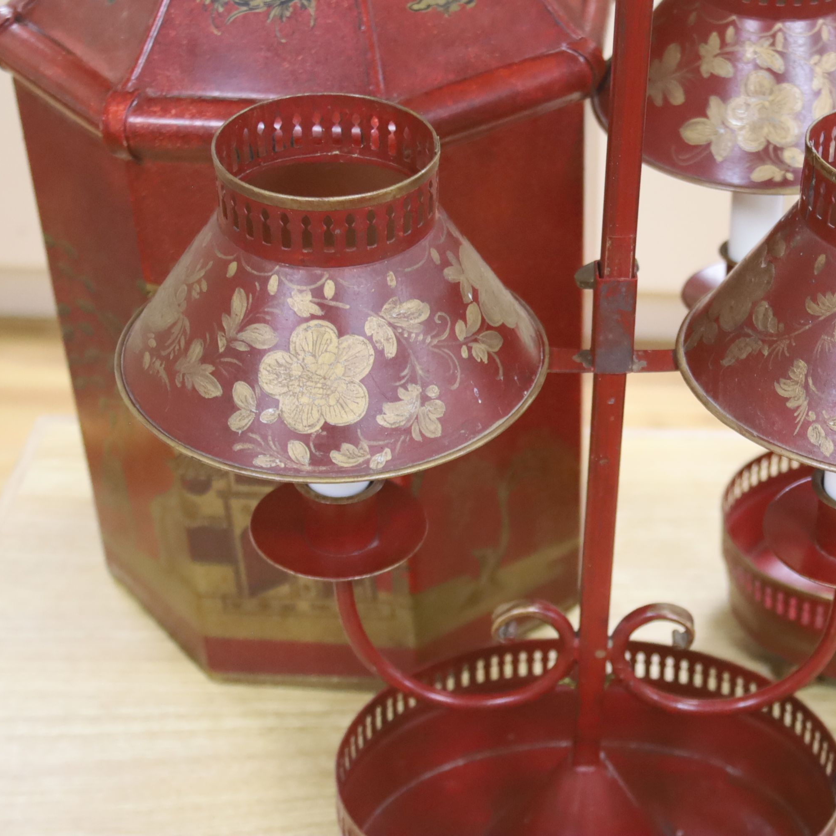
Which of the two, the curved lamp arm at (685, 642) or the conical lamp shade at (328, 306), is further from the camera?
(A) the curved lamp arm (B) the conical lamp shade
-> A
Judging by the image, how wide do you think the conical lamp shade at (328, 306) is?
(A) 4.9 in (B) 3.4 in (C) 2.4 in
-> A
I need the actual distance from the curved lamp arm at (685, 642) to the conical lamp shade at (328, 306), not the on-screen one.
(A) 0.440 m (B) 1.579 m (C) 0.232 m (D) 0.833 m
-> C
